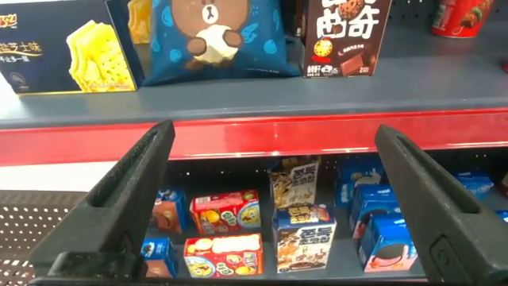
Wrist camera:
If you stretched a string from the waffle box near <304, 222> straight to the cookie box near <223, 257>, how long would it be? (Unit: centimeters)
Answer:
Roughly 17.3 cm.
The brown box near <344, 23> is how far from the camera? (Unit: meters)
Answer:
About 0.299 m from the camera.
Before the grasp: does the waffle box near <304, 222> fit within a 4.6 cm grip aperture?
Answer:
No.
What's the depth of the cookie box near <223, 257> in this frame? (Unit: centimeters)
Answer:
I'd estimate 50.9 cm.
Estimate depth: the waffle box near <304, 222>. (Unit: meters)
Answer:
Somewhere near 0.468 m.
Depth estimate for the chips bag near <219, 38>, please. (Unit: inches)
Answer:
Depth: 11.4 in.
